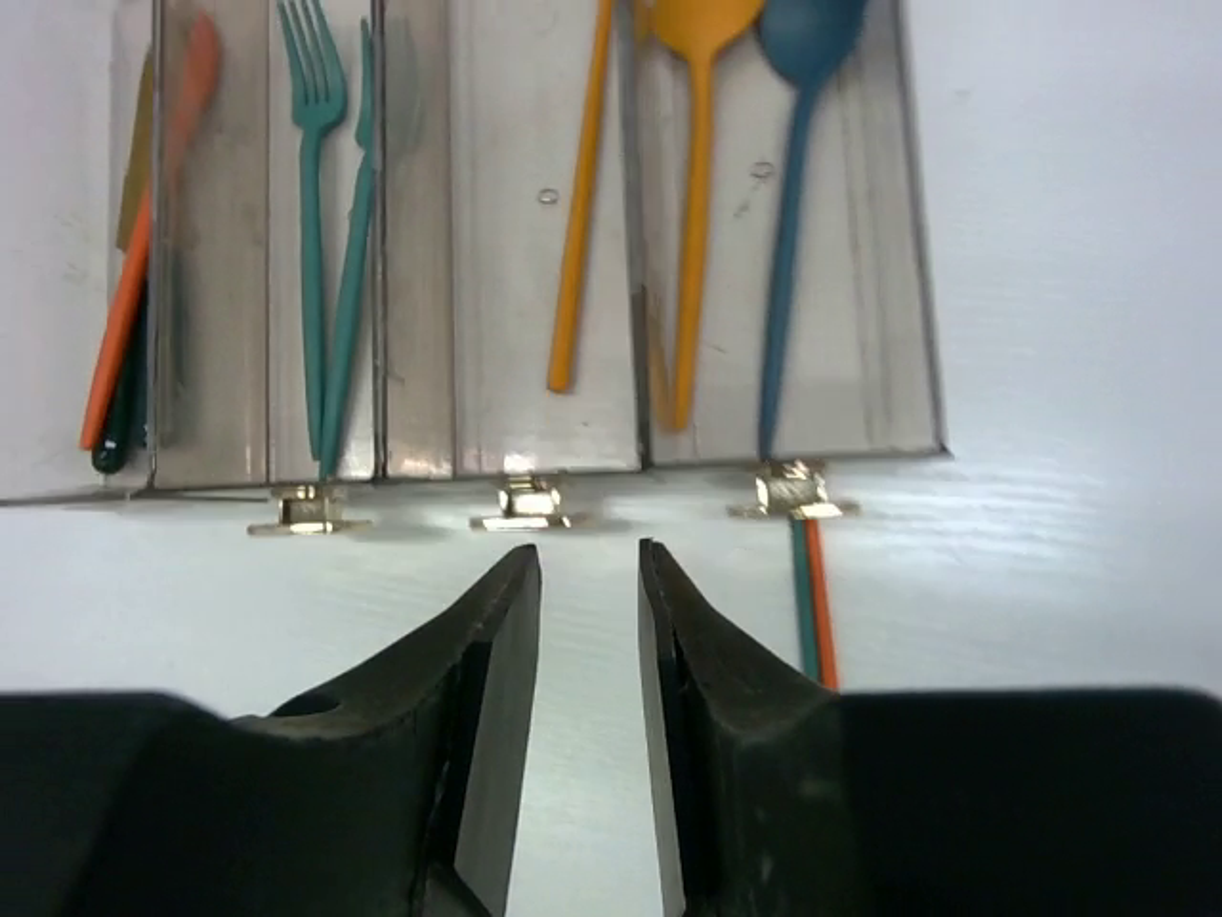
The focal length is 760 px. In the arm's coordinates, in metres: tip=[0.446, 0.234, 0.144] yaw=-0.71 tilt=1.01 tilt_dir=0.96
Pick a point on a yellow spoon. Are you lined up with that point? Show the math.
Yellow spoon: at (694, 27)
Going straight down, the gripper lands at: (657, 561)
Gap right in the image ≈ 0.020 m
Gap up in the image ≈ 0.181 m
Image right, in the arm's axes = (cos(yaw), sin(yaw)) = (cos(-0.71), sin(-0.71)) = (0.758, -0.652)
Image up, in the arm's axes = (-sin(yaw), cos(yaw)) = (0.652, 0.758)
Move = gap right · image right + gap up · image up = 0.020 · (0.758, -0.652) + 0.181 · (0.652, 0.758) = (0.133, 0.124) m
Target = tip + move = (0.446, 0.234) + (0.133, 0.124) = (0.579, 0.358) m
Length of the move = √(0.133² + 0.124²) = 0.182 m
Lined up (within 0.02 m)? 0.182 ≥ 0.02, so no
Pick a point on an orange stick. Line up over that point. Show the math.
Orange stick: at (201, 71)
Going straight down, the gripper lands at: (657, 561)
Gap right in the image ≈ -0.177 m
Gap up in the image ≈ 0.197 m
Image right, in the arm's axes = (cos(yaw), sin(yaw)) = (cos(-0.71), sin(-0.71)) = (0.758, -0.652)
Image up, in the arm's axes = (-sin(yaw), cos(yaw)) = (0.652, 0.758)
Move = gap right · image right + gap up · image up = -0.177 · (0.758, -0.652) + 0.197 · (0.652, 0.758) = (-0.006, 0.265) m
Target = tip + move = (0.446, 0.234) + (-0.006, 0.265) = (0.440, 0.499) m
Length of the move = √((-0.006)² + 0.265²) = 0.265 m
Lined up before the move (within 0.02 m)? 0.265 ≥ 0.02, so no
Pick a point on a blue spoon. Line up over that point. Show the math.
Blue spoon: at (808, 37)
Going straight down, the gripper lands at: (657, 561)
Gap right in the image ≈ 0.057 m
Gap up in the image ≈ 0.169 m
Image right, in the arm's axes = (cos(yaw), sin(yaw)) = (cos(-0.71), sin(-0.71)) = (0.758, -0.652)
Image up, in the arm's axes = (-sin(yaw), cos(yaw)) = (0.652, 0.758)
Move = gap right · image right + gap up · image up = 0.057 · (0.758, -0.652) + 0.169 · (0.652, 0.758) = (0.153, 0.091) m
Target = tip + move = (0.446, 0.234) + (0.153, 0.091) = (0.599, 0.325) m
Length of the move = √(0.153² + 0.091²) = 0.178 m
Lined up before the move (within 0.02 m)? 0.178 ≥ 0.02, so no
